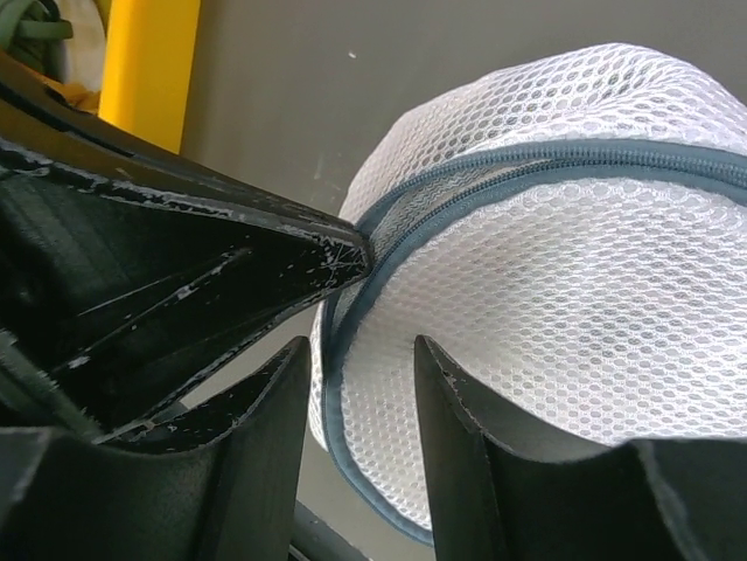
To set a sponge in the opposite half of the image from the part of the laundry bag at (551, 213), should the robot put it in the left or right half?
left

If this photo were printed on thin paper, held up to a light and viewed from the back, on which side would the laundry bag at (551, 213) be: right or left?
left

